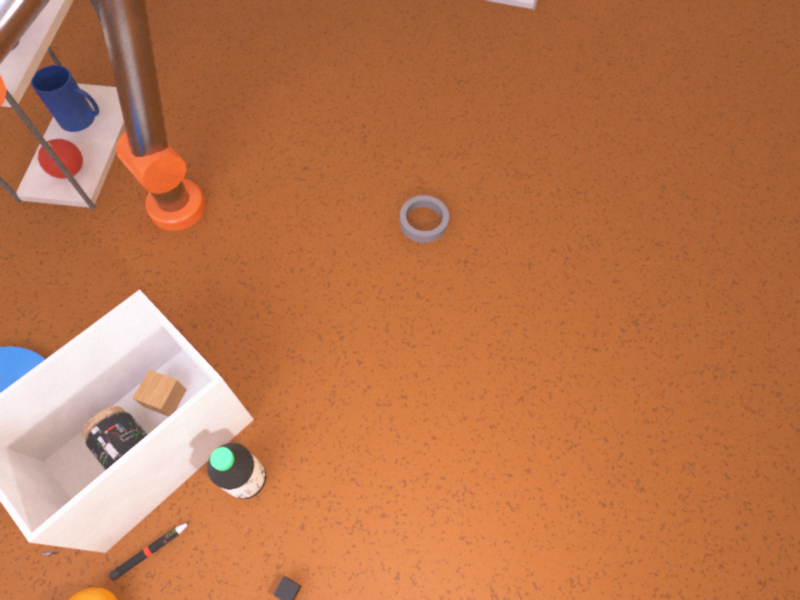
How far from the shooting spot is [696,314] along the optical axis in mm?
1135

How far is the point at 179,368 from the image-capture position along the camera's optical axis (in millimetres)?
1063

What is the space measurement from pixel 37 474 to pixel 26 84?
63.9 centimetres

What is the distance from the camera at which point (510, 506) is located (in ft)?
3.186

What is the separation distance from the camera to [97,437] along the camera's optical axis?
92.8 cm

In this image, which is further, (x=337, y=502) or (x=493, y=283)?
(x=493, y=283)

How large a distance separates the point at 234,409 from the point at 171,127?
0.723 meters

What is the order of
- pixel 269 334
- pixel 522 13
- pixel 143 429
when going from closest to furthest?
pixel 143 429 < pixel 269 334 < pixel 522 13

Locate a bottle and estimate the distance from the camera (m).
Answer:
(236,471), 0.855 m

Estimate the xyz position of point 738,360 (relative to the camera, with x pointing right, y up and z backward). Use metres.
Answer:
(0.631, -0.113, -1.095)

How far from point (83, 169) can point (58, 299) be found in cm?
29.9

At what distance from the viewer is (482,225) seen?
3.993ft

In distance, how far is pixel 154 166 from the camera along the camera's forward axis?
103.5cm

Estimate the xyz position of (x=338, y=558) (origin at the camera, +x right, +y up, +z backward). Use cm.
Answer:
(-9.8, -41.0, -93.1)

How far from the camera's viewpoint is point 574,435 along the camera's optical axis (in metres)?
1.026

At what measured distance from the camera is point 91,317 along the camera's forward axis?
1.107 meters

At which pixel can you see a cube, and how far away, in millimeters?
(159,393), 986 millimeters

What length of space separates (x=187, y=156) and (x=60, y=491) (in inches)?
28.02

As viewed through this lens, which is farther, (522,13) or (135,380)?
(522,13)
